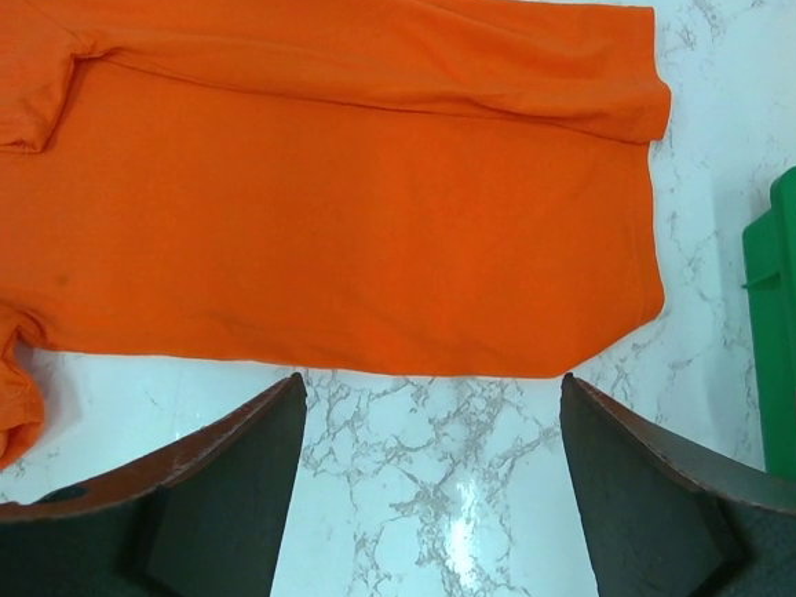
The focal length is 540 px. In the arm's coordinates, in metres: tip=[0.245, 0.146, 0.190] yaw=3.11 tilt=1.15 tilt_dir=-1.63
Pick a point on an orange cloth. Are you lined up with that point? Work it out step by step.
Orange cloth: pixel (430, 207)
Going straight down, the gripper lands at: (415, 435)
Gap right in the picture ~ 0.008 m
Gap up in the picture ~ 0.146 m
Picture right, in the arm's axes = (cos(yaw), sin(yaw)) = (cos(3.11), sin(3.11)) = (-1.000, 0.032)
Picture up, in the arm's axes = (-sin(yaw), cos(yaw)) = (-0.032, -1.000)
Move = gap right * picture right + gap up * picture up = 0.008 * (-1.000, 0.032) + 0.146 * (-0.032, -1.000) = (-0.013, -0.146) m
New position = tip + move = (0.245, 0.146) + (-0.013, -0.146) = (0.232, 0.000) m
Length of the move = sqrt((-0.013)**2 + (-0.146)**2) = 0.147 m
Lined up (within 0.02 m)? 0.147 >= 0.02, so no
